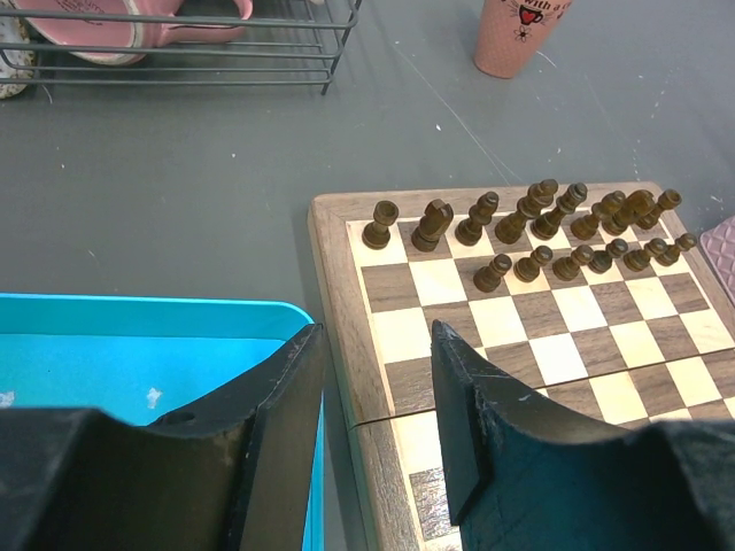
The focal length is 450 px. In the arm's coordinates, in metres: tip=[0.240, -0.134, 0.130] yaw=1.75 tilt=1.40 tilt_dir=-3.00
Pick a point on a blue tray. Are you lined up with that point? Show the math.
Blue tray: pixel (131, 356)
Going straight down, the gripper lands at: (329, 413)
Gap right in the image ≈ -0.108 m
Gap up in the image ≈ 0.023 m
Image right, in the arm's axes = (cos(yaw), sin(yaw)) = (cos(1.75), sin(1.75)) = (-0.178, 0.984)
Image up, in the arm's axes = (-sin(yaw), cos(yaw)) = (-0.984, -0.178)
Move = gap right × image right + gap up × image up = -0.108 × (-0.178, 0.984) + 0.023 × (-0.984, -0.178) = (-0.003, -0.110) m
Goal = tip + move = (0.240, -0.134) + (-0.003, -0.110) = (0.237, -0.244) m
Distance to move = √((-0.003)² + (-0.110)²) = 0.110 m
Lined up (within 0.02 m)? 0.110 ≥ 0.02, so no
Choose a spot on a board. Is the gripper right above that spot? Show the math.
Board: pixel (632, 349)
Going straight down, the gripper lands at: (329, 413)
Gap right in the image ≈ 0.188 m
Gap up in the image ≈ 0.046 m
Image right, in the arm's axes = (cos(yaw), sin(yaw)) = (cos(1.75), sin(1.75)) = (-0.178, 0.984)
Image up, in the arm's axes = (-sin(yaw), cos(yaw)) = (-0.984, -0.178)
Move = gap right × image right + gap up × image up = 0.188 × (-0.178, 0.984) + 0.046 × (-0.984, -0.178) = (-0.079, 0.177) m
Goal = tip + move = (0.240, -0.134) + (-0.079, 0.177) = (0.161, 0.043) m
Distance to move = √((-0.079)² + 0.177²) = 0.194 m
Lined up (within 0.02 m)? 0.194 ≥ 0.02, so no
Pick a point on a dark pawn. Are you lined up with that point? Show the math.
Dark pawn: pixel (467, 232)
Going straight down, the gripper lands at: (329, 413)
Gap right in the image ≈ 0.077 m
Gap up in the image ≈ 0.110 m
Image right, in the arm's axes = (cos(yaw), sin(yaw)) = (cos(1.75), sin(1.75)) = (-0.178, 0.984)
Image up, in the arm's axes = (-sin(yaw), cos(yaw)) = (-0.984, -0.178)
Move = gap right × image right + gap up × image up = 0.077 × (-0.178, 0.984) + 0.110 × (-0.984, -0.178) = (-0.122, 0.056) m
Goal = tip + move = (0.240, -0.134) + (-0.122, 0.056) = (0.118, -0.078) m
Distance to move = √((-0.122)² + 0.056²) = 0.134 m
Lined up (within 0.02 m)? 0.134 ≥ 0.02, so no
